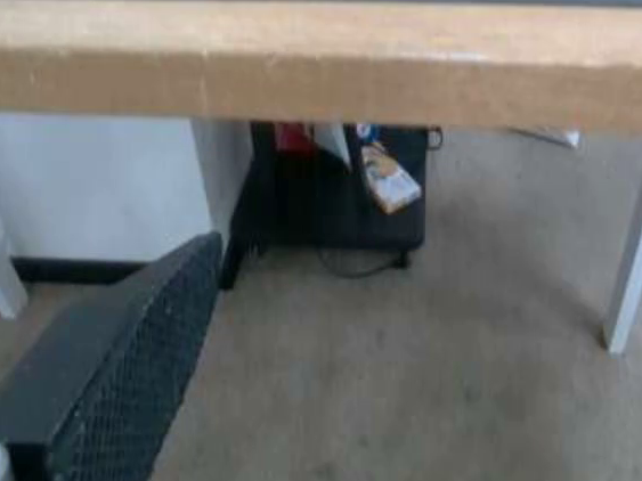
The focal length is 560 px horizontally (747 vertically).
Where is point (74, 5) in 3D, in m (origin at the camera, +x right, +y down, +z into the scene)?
(-0.098, -0.071, 0.236)

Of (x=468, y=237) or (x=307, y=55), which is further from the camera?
(x=468, y=237)

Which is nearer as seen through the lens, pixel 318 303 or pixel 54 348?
pixel 54 348

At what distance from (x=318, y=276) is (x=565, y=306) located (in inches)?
20.47

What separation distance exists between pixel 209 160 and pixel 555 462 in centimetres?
75.7

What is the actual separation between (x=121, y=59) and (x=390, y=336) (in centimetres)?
92.4

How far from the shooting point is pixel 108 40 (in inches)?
8.30

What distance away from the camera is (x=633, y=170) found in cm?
133.4

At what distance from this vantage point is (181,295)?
10.2 centimetres

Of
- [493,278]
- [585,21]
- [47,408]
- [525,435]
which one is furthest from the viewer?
[493,278]

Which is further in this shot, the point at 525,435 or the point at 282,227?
the point at 282,227

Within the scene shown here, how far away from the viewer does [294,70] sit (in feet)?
0.638

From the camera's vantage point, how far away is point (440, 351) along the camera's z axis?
3.439ft

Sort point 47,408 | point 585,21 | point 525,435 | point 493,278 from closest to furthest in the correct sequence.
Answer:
point 47,408 → point 585,21 → point 525,435 → point 493,278

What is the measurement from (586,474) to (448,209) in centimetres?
57.7

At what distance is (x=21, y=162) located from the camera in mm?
1128

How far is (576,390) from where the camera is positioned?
959 mm

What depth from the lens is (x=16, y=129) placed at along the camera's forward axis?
109.0 centimetres

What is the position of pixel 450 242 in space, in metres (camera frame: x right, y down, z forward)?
(0.298, 0.004, 1.230)

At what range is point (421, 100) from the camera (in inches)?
7.43

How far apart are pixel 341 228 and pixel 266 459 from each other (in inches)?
15.78

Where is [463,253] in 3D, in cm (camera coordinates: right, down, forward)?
(32.1, 2.3, 120.5)

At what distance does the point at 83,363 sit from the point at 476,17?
0.167 m
